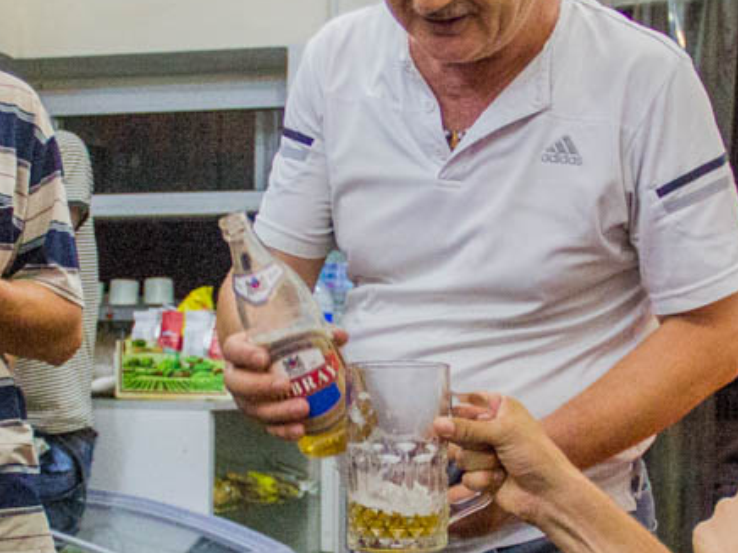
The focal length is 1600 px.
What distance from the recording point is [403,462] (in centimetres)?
139

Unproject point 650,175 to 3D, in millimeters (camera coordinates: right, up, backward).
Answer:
(290, 105, -1687)

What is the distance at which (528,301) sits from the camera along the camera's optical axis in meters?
1.71

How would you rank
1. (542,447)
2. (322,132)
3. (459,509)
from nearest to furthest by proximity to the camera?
(542,447) < (459,509) < (322,132)

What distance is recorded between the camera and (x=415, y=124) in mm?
1754

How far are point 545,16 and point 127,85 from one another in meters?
3.84

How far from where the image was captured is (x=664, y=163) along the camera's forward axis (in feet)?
5.52

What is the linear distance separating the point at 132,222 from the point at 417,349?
144 inches

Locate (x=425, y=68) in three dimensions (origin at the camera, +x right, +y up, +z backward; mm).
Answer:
(61, 229, -1773)

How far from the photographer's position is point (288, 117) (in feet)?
6.33

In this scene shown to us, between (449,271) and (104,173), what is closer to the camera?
(449,271)

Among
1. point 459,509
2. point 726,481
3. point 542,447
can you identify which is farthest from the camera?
point 726,481

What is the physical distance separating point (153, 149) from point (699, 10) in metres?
1.81

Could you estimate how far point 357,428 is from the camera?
1.42 m

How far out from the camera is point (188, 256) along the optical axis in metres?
5.20

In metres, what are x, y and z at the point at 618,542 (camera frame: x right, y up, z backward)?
(0.19, -0.20, -1.22)

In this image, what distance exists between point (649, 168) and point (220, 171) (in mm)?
3667

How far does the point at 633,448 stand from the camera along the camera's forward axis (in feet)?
5.60

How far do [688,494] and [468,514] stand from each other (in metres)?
3.47

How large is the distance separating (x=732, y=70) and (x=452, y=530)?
11.4 ft

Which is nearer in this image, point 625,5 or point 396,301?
point 396,301

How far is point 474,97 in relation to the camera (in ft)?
5.74

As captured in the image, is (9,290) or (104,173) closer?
(9,290)
